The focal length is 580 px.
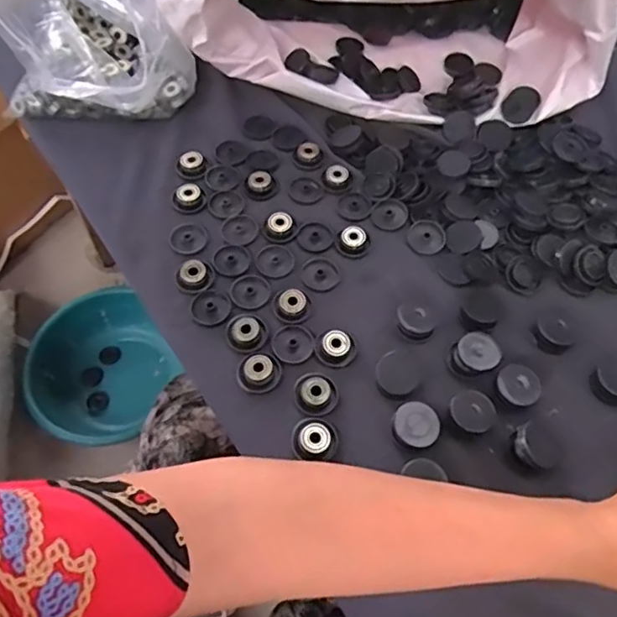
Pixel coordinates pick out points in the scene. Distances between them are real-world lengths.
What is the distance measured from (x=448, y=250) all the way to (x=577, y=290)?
0.391ft

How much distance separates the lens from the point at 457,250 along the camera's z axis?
52.6cm

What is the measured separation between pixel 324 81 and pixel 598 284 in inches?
13.21

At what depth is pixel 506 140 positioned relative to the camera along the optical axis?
1.935 ft

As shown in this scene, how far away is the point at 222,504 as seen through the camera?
306 mm

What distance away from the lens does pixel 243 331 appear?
473 mm

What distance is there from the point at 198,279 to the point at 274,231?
85 millimetres

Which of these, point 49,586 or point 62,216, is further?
point 62,216

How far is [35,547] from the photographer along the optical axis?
0.241m

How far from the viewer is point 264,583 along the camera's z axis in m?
0.321

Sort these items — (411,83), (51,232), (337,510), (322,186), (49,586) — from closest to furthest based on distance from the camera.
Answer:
(49,586) < (337,510) < (322,186) < (411,83) < (51,232)

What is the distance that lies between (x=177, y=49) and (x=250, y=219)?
180 millimetres

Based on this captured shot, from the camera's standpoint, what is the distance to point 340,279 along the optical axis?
0.509 metres

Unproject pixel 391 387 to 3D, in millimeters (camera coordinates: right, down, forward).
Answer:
(66, 61, 461)

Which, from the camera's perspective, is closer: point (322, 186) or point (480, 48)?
point (322, 186)

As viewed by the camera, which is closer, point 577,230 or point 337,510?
point 337,510

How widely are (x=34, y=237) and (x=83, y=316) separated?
9.16 inches

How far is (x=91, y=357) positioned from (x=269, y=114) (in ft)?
1.849

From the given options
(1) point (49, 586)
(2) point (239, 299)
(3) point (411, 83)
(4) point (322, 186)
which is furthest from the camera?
(3) point (411, 83)

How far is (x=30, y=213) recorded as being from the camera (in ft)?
3.398

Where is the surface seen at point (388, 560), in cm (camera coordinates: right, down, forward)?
(4.4, 13.8, 33.0)

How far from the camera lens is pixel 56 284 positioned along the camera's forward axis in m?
1.092

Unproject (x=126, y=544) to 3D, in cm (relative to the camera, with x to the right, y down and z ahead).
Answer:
(-8.1, 10.4, 26.5)
